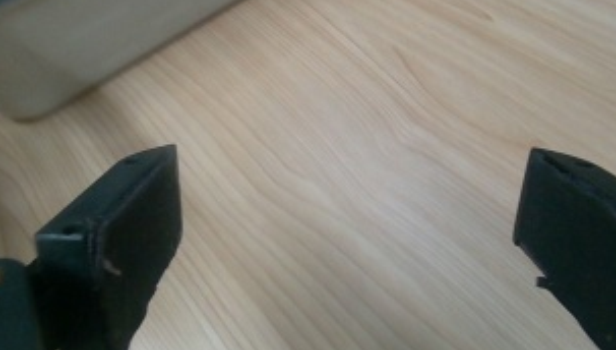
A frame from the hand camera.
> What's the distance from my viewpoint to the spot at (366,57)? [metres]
0.257 m
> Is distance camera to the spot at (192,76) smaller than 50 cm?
yep
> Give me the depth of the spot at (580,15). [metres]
0.255 m
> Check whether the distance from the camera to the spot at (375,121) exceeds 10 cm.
yep
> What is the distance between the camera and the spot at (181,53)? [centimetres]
27.9 cm
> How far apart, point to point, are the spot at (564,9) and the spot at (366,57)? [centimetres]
12.2 cm
